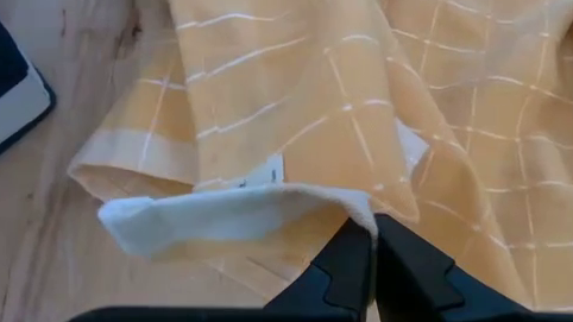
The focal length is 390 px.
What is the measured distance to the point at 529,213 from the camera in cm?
18.3

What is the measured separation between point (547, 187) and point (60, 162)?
262 millimetres

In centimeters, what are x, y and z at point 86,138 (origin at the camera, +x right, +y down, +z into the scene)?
(-11.3, -1.3, 22.9)

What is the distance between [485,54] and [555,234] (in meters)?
0.110

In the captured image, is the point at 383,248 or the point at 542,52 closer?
the point at 383,248

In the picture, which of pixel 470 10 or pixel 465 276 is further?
pixel 470 10

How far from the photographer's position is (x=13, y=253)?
0.208m

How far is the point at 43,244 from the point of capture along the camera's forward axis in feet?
0.683

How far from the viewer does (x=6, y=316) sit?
0.196 metres

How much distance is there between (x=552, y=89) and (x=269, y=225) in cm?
19.1

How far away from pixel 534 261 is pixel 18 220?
0.864 feet

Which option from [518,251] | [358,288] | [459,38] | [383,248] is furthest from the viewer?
[459,38]

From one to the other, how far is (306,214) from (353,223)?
15mm

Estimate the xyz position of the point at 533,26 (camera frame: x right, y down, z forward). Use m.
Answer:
(0.146, -0.080, 0.215)

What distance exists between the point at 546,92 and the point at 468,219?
0.094 metres

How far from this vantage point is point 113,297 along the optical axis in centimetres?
19.5

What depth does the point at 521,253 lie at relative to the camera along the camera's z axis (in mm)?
175

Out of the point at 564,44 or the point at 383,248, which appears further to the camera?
the point at 564,44

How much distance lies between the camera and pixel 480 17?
9.04 inches

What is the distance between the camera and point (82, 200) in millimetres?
216

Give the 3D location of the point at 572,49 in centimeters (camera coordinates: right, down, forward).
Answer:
(16.7, -6.6, 21.0)

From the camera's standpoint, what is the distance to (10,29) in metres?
0.263

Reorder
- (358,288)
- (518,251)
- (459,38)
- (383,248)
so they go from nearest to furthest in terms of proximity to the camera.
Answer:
(358,288) < (383,248) < (518,251) < (459,38)
